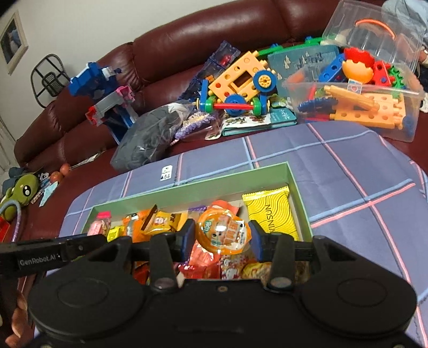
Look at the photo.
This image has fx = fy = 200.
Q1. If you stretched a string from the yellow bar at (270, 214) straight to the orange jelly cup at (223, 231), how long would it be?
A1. 5in

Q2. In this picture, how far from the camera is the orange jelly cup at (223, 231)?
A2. 5in

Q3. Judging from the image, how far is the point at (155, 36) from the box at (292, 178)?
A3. 34in

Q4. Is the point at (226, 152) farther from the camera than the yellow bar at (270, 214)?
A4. yep

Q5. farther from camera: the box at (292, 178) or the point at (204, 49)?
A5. the point at (204, 49)

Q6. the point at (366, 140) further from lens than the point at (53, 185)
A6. nope

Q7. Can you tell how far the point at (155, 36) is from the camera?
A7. 28in

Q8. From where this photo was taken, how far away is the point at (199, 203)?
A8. 13in

